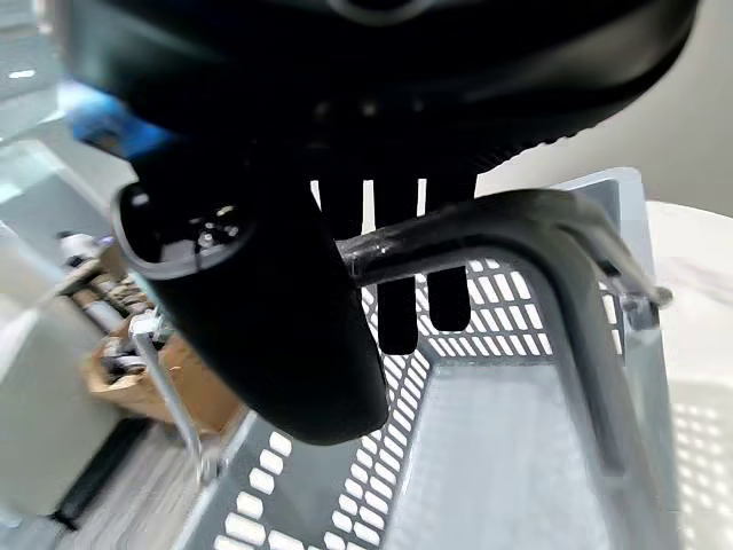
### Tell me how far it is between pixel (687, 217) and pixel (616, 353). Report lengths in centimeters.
approximately 52.4 cm

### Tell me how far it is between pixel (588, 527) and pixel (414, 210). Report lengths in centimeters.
approximately 31.8 cm

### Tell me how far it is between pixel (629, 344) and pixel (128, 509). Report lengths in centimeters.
approximately 191.4 cm

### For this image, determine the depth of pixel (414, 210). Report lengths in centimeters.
approximately 10.5 cm

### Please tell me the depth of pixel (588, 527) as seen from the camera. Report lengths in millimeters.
approximately 272 mm

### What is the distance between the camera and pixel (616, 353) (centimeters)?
approximately 7.9 cm

